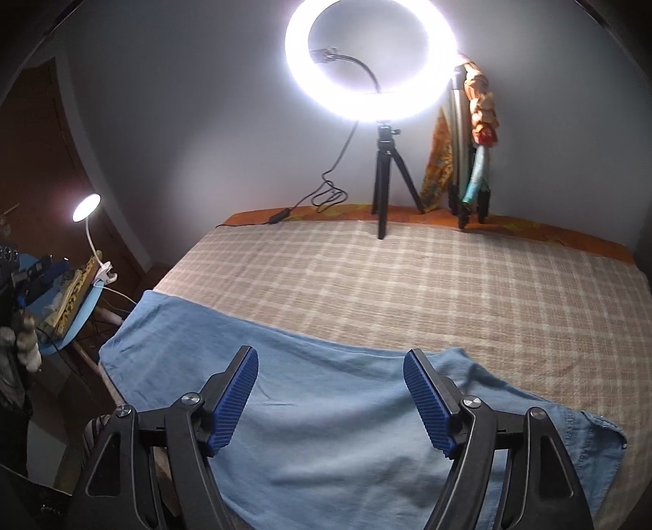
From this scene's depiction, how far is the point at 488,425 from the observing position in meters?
0.06

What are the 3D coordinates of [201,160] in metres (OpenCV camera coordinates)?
(-0.399, -0.378, 0.665)

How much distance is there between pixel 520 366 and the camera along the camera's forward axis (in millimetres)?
217

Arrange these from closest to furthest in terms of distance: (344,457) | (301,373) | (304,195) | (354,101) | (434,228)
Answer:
(344,457) → (301,373) → (354,101) → (434,228) → (304,195)

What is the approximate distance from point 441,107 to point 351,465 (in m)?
0.53

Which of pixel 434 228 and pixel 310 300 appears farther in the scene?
pixel 434 228

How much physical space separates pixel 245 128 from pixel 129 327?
567mm

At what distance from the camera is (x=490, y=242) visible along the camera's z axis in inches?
14.82

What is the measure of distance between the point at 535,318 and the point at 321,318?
30.7 centimetres

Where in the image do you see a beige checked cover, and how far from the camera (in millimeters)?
(448, 293), 326 millimeters

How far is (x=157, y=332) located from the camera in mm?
414

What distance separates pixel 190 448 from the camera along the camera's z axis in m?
0.05

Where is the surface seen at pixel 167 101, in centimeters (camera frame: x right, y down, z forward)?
(-50.7, -56.4, 52.6)

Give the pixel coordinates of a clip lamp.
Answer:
(104, 273)

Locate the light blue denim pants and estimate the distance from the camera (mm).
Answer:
(326, 411), 246 mm

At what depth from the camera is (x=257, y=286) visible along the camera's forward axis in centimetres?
43.3

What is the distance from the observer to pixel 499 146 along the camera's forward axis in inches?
13.12

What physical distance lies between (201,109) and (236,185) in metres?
0.27

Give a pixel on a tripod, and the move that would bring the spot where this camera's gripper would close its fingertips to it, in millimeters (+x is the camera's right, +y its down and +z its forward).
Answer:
(383, 184), offset (99, -205, 287)

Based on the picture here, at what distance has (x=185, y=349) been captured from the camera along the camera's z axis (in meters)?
0.36

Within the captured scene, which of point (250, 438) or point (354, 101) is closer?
point (250, 438)
